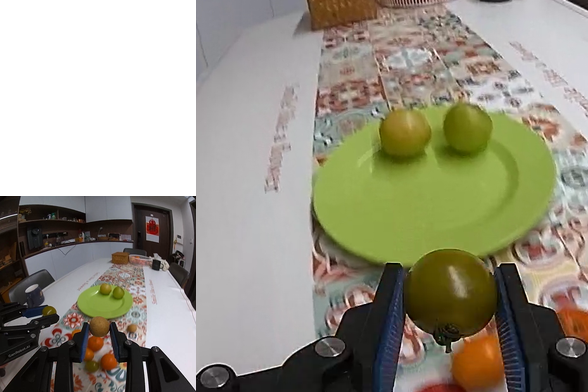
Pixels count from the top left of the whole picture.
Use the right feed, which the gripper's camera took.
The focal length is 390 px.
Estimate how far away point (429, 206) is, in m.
0.338
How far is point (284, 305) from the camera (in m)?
0.269
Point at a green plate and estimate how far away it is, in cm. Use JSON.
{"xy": [435, 202], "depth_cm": 34.2}
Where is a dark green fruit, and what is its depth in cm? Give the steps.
Location: (451, 294)
Opposite edges: (417, 260), (484, 327)
Size in the image = √((484 − 417)² + (327 − 260)²) = 95 px
Real size ≈ 2.8 cm
Distance = focal length × real size ÷ size in the image = 390 × 2.8 ÷ 95 = 11.5 cm
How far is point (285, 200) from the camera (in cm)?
36.6
